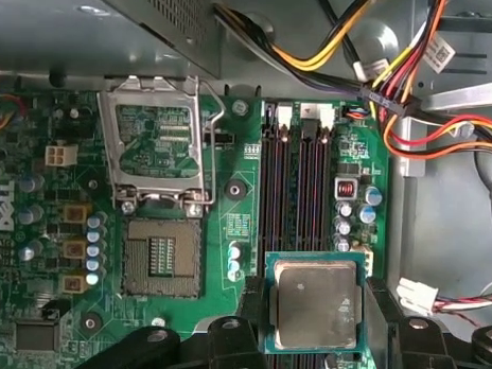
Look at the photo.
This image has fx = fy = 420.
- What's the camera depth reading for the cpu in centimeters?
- That's 15.5 centimeters.
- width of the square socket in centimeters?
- The square socket: about 4.0 centimeters.
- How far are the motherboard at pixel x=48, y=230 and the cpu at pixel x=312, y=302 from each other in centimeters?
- It's about 15.0 centimeters.
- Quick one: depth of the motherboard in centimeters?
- It's roughly 21.9 centimeters from the lens.
